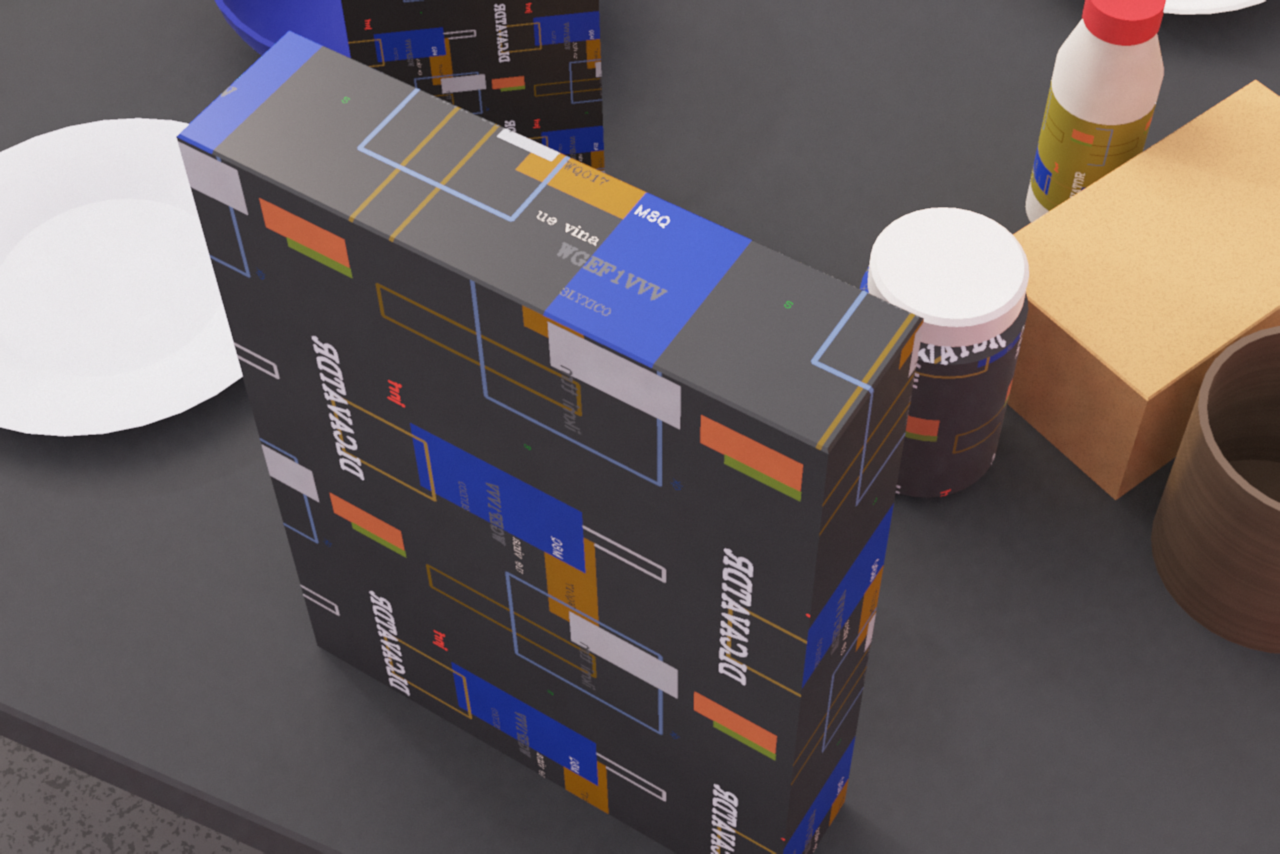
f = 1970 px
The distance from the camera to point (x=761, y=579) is 51.4 cm.
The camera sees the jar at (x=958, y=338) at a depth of 68.9 cm.
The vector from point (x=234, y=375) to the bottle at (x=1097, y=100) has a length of 36.0 cm.
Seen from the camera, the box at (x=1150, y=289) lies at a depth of 74.7 cm.
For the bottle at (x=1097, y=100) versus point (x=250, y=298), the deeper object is the bottle at (x=1097, y=100).
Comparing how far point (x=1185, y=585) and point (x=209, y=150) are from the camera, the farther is point (x=1185, y=585).
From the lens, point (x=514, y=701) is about 66.5 cm away.
